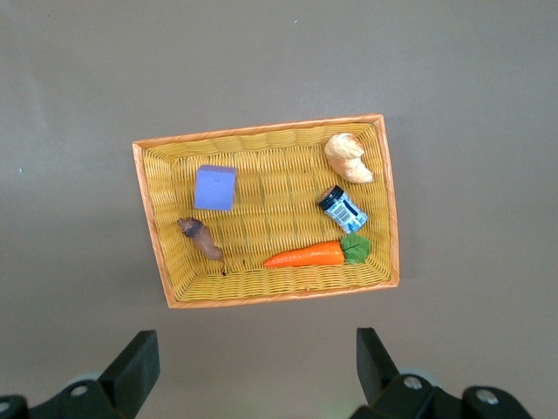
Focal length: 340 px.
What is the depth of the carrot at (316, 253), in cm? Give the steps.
Real span: about 12.0 cm
Edge pixels: (275, 255), (343, 252)
Apparent span = sqrt((343 - 275)^2 + (255 - 252)^2) = 68 px
Distance from the camera = focal length * real span / apparent span = 340 * 12.0 / 68 = 60.0 cm
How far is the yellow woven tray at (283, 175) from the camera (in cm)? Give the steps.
Real span: about 39.4 cm
Edge pixels: (149, 227), (394, 198)
Apparent span = sqrt((394 - 149)^2 + (227 - 198)^2) = 247 px
Distance from the camera = focal length * real span / apparent span = 340 * 39.4 / 247 = 54.2 cm
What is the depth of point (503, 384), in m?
0.655
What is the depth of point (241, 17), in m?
0.556
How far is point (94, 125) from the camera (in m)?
0.587
